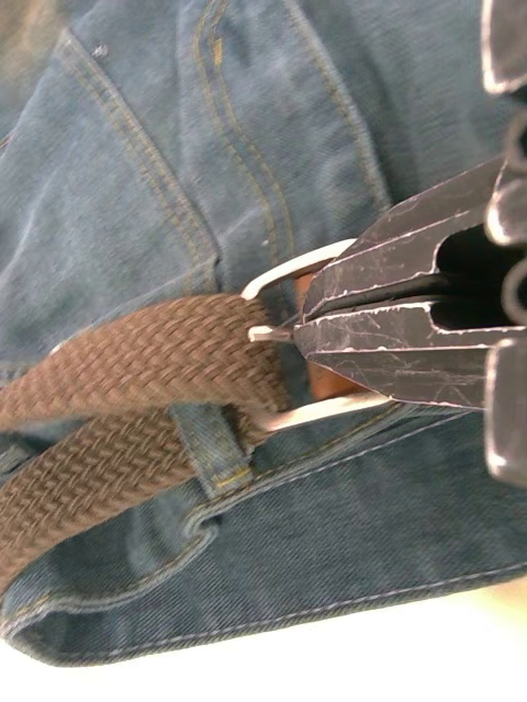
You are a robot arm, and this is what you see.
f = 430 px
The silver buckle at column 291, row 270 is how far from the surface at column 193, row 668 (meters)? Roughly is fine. The segment joining the surface at column 193, row 668 and the silver buckle at column 291, row 270 has a length of 0.13 metres.
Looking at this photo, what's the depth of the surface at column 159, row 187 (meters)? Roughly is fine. The image puts the surface at column 159, row 187 at a depth of 0.15 metres.
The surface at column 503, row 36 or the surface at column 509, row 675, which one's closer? Of the surface at column 509, row 675 and the surface at column 503, row 36, the one in front from the camera's view is the surface at column 503, row 36.
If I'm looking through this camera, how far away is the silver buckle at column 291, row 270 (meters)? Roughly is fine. The depth at the silver buckle at column 291, row 270 is 0.10 metres.
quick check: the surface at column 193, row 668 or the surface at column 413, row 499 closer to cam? Looking at the surface at column 193, row 668 and the surface at column 413, row 499, the camera sits closer to the surface at column 413, row 499.
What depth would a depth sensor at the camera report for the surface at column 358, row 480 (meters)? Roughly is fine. From the lens, the surface at column 358, row 480 is about 0.11 metres away.
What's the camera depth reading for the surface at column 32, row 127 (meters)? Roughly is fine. The depth of the surface at column 32, row 127 is 0.19 metres.
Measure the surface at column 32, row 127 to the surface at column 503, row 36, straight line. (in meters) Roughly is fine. The distance of the surface at column 32, row 127 from the surface at column 503, row 36 is about 0.20 metres.
